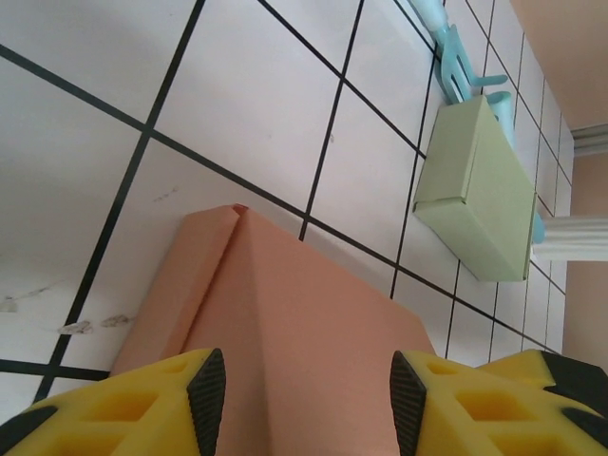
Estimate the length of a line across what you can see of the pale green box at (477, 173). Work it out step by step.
True span ≈ 15.2 cm
Edge pixels: (468, 267), (485, 99)
Apparent span = √((485 - 468)² + (267 - 99)²) = 169 px
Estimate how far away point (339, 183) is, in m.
0.244
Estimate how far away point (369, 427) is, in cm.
14.6
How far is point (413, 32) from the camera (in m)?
0.313
